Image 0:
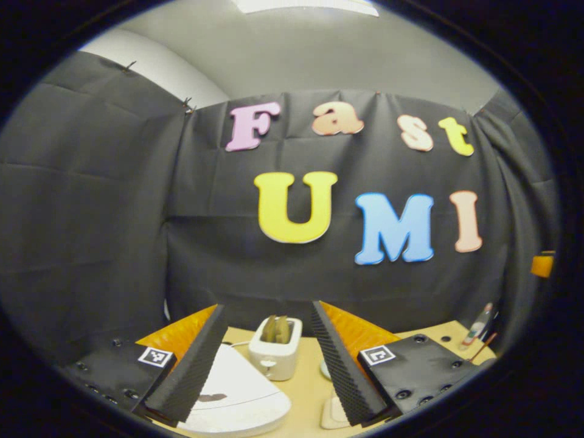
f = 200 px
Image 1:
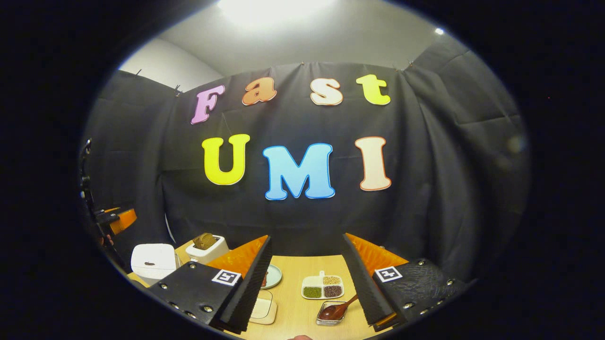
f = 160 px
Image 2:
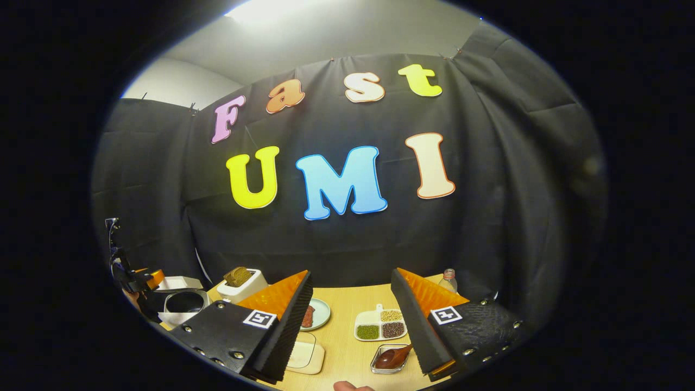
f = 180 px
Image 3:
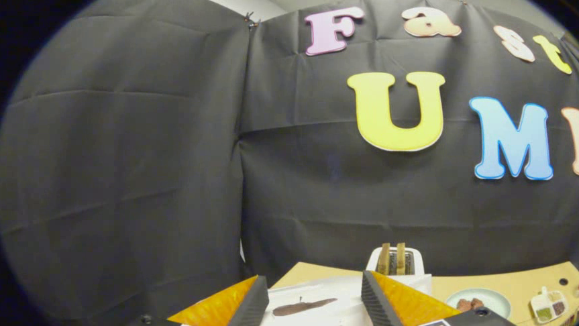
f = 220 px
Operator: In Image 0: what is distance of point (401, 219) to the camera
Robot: 757mm
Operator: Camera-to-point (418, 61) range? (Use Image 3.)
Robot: 631mm
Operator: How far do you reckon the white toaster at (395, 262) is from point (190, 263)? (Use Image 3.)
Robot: 706mm
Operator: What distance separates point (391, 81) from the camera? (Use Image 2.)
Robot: 717mm
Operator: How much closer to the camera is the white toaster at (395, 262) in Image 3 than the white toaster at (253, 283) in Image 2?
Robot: 139mm
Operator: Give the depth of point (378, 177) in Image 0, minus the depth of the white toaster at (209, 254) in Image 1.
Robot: 312mm
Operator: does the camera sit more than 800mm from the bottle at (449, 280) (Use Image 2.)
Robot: No
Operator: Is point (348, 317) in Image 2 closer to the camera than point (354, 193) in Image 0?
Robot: Yes
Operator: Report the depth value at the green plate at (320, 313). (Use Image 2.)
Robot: 543mm
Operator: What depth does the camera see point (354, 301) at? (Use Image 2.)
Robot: 623mm
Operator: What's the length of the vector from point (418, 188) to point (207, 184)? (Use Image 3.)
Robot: 777mm
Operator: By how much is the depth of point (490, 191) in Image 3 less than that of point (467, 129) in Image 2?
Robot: 176mm
